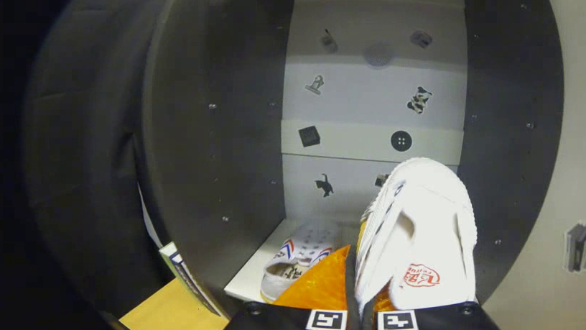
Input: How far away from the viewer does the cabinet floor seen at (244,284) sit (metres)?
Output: 0.312 m
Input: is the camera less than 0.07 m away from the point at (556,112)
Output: no
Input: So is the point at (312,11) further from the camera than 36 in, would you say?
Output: no
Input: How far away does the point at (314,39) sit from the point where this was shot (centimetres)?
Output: 40.7 cm
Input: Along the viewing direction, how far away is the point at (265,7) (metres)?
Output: 0.312 m
